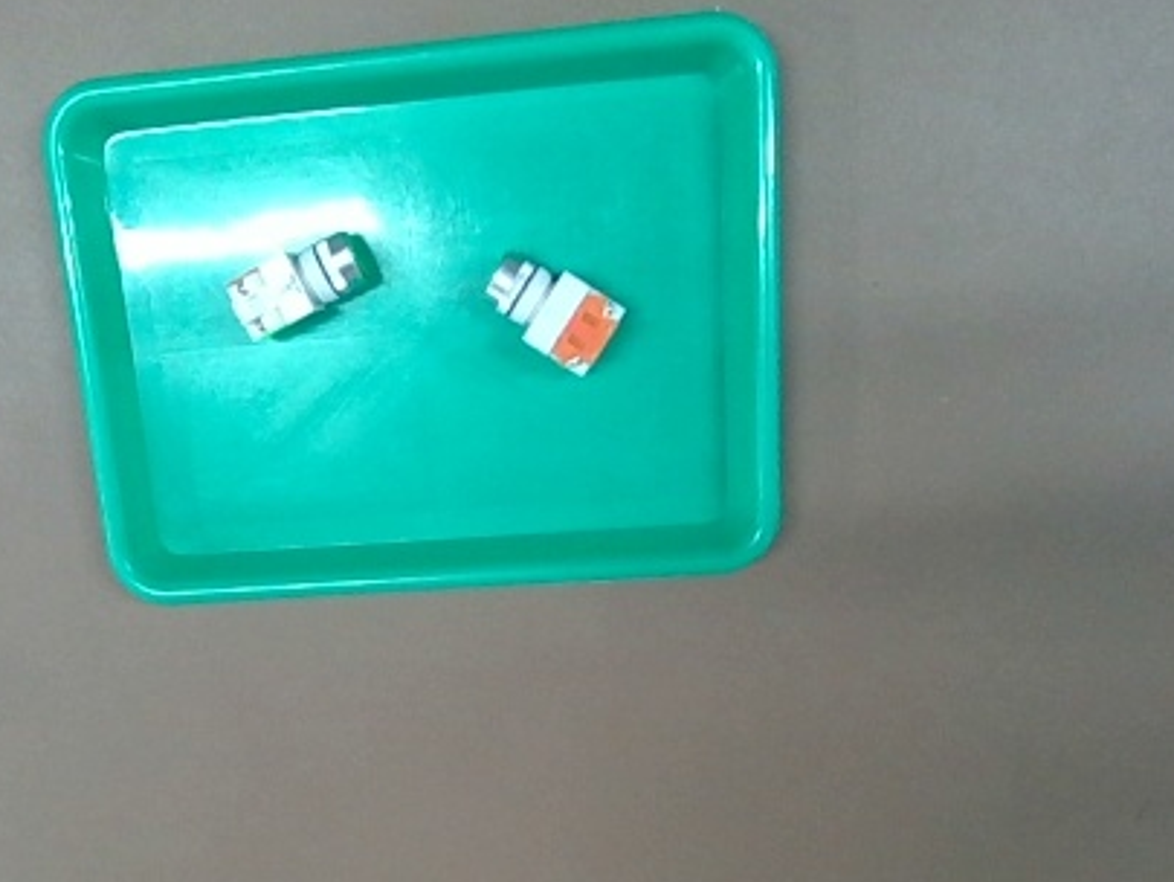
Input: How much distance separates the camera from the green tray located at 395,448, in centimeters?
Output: 57.2 centimeters
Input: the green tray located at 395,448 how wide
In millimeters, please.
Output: 334 millimeters
